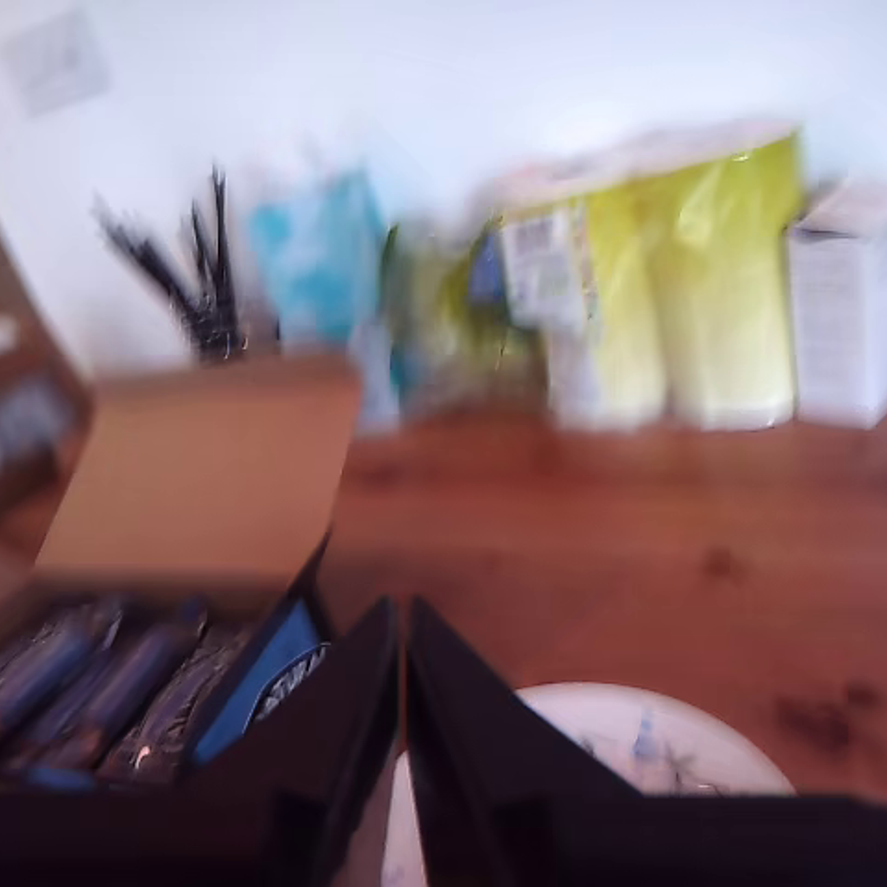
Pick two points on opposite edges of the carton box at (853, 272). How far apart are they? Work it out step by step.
Real span ≈ 17.9 cm
Opposite edges: (848, 182), (862, 425)
Span in the image = √((862 - 848)² + (425 - 182)²) = 243 px
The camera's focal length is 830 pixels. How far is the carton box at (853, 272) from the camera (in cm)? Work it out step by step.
Distance = focal length · real span / span in the image = 830 · 17.9 / 243 = 61.1 cm
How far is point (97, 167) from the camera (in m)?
0.924
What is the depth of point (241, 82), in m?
0.808
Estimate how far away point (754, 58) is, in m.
0.633
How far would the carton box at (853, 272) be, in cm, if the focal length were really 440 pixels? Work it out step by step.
Distance = focal length · real span / span in the image = 440 · 17.9 / 243 = 32.4 cm
